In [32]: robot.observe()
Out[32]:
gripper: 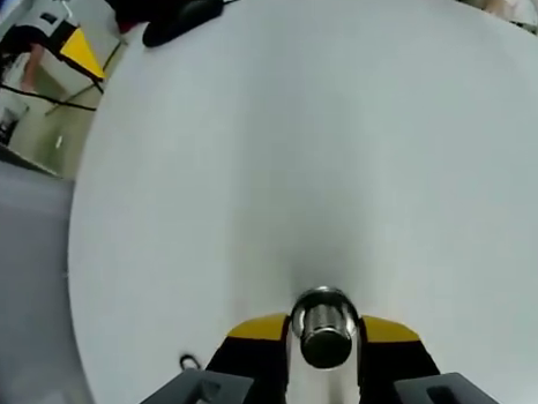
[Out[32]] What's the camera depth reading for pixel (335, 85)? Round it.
approx. 18cm
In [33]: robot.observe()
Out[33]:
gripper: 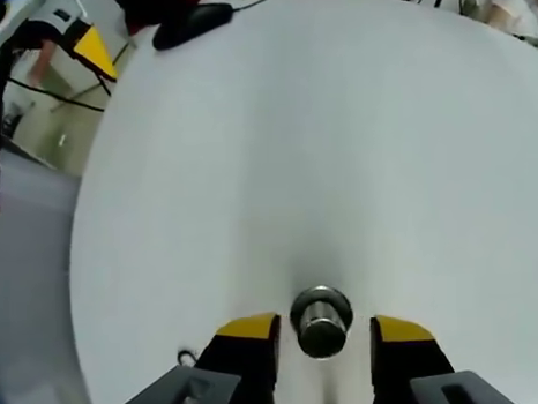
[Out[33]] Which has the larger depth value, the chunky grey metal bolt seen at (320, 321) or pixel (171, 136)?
pixel (171, 136)
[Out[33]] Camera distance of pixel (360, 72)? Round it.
approx. 19cm
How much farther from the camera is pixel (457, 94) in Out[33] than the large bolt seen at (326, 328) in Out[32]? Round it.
9cm
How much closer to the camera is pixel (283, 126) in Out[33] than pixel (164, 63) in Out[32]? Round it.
4cm
